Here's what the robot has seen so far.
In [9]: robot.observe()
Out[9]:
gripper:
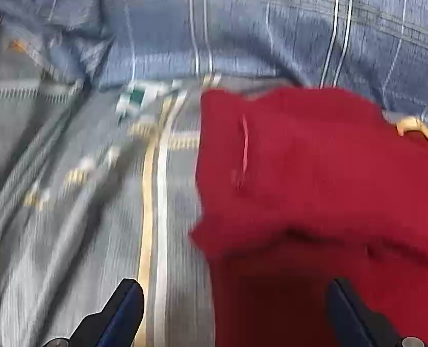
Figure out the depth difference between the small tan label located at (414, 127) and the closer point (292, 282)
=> The gap is 132 mm.
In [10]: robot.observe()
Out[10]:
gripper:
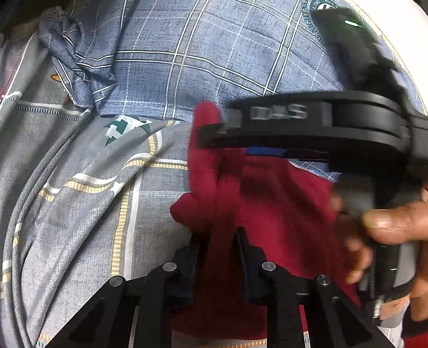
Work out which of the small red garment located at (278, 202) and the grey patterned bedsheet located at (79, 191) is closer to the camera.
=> Looks like the grey patterned bedsheet.
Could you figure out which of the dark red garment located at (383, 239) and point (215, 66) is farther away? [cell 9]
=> Point (215, 66), by depth.
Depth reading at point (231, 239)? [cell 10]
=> Roughly 112 mm.
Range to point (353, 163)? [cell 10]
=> The camera is 69 mm from point (353, 163).
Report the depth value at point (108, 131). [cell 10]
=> 220 mm, roughly.
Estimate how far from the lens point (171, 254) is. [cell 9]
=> Point (171, 254) sits about 186 mm away.
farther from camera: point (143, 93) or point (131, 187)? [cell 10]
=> Point (143, 93) is further.
